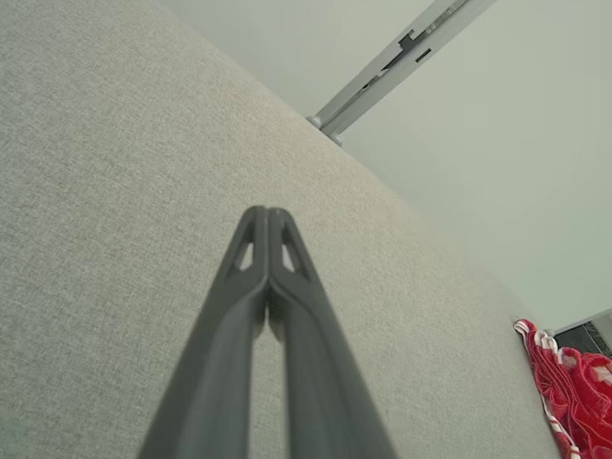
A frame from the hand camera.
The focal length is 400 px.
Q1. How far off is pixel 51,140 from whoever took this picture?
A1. About 21.1 centimeters from the camera.

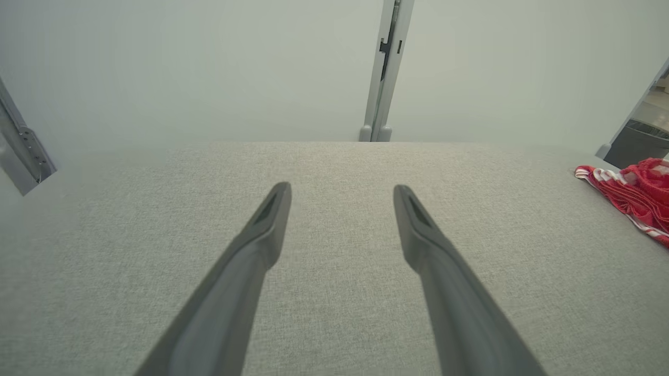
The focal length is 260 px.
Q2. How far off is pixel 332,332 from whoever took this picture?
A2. About 20.8 centimeters from the camera.

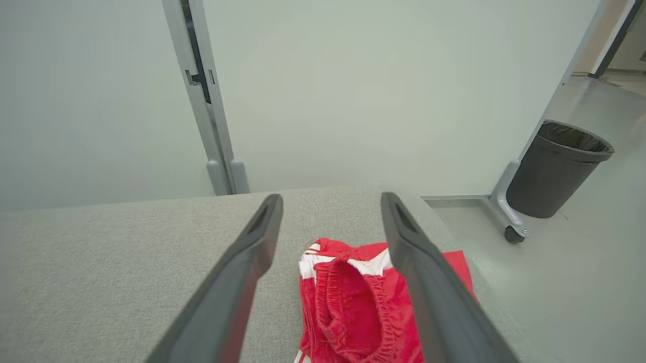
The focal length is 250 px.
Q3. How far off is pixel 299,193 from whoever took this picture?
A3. About 47.6 centimeters from the camera.

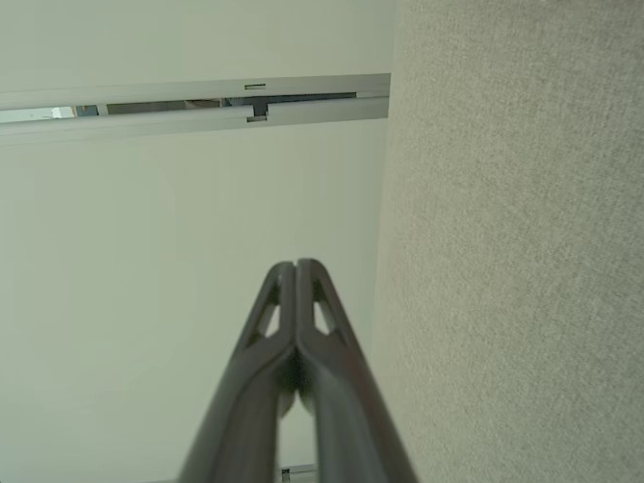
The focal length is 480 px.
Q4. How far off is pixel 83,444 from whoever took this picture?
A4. About 116.4 centimeters from the camera.

